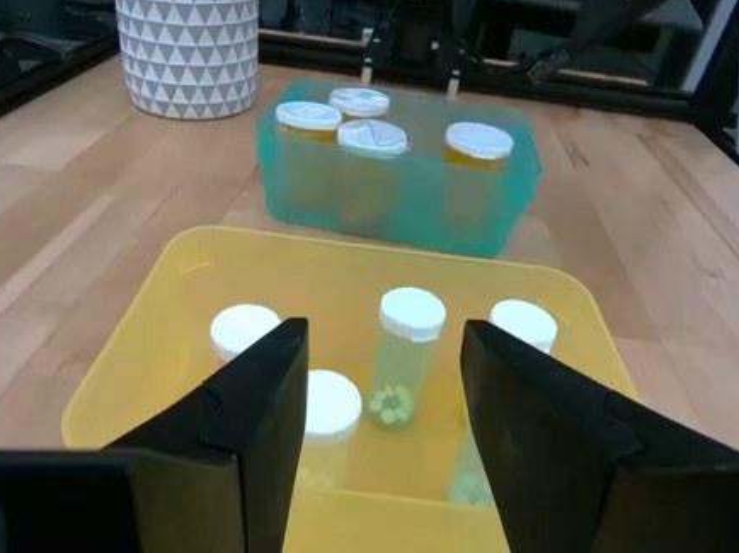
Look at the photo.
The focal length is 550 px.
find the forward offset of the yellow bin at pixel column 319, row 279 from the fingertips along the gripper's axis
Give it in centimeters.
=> Approx. 14.8 centimeters
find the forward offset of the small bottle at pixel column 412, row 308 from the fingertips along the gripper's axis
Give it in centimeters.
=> Approx. 10.9 centimeters
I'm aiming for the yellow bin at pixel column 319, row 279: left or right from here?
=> Left
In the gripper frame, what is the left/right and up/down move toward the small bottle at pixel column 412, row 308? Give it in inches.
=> 0.8 inches right, 1.7 inches down
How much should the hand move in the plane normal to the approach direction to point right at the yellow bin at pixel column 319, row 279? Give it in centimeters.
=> 1.9 centimeters left, 4.7 centimeters down
